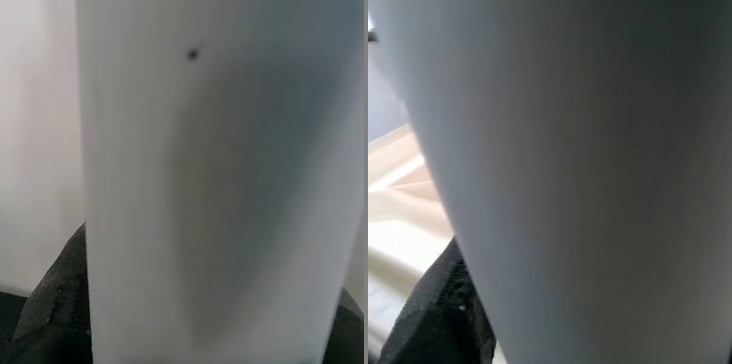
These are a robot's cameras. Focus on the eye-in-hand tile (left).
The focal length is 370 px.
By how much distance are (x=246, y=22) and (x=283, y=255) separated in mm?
37

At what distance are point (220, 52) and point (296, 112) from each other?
0.014m

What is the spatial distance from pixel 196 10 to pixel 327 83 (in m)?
0.021

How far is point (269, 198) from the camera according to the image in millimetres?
57

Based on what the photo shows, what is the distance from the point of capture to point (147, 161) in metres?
0.051

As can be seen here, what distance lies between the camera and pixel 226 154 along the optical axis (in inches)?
2.03

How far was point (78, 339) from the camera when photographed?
6.1cm

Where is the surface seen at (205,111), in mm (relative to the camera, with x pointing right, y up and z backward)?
(3, 9, -49)

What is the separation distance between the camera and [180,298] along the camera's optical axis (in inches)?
2.36

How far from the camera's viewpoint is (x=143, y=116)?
49mm

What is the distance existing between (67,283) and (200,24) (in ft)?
0.166

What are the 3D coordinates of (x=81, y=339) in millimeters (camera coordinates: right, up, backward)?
(-18, -28, -62)

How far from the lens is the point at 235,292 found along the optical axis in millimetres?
61

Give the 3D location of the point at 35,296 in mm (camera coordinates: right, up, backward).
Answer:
(-29, -23, -69)

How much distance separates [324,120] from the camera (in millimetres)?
57

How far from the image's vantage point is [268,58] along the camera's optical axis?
0.161 ft
